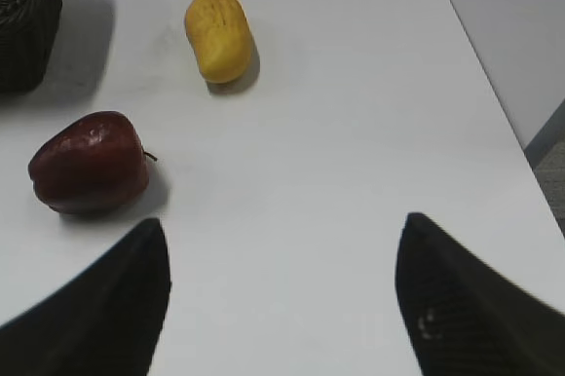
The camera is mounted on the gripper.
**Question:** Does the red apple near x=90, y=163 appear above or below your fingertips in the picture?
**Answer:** Above

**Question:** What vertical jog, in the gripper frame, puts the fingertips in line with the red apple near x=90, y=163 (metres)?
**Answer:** Down: 0.078 m

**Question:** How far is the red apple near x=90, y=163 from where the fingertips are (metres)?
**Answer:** Around 0.275 m

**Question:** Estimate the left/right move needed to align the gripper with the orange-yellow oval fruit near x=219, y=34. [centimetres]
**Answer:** Left: 5.9 cm

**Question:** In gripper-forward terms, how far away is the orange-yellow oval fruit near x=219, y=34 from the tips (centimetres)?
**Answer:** Around 38.0 cm

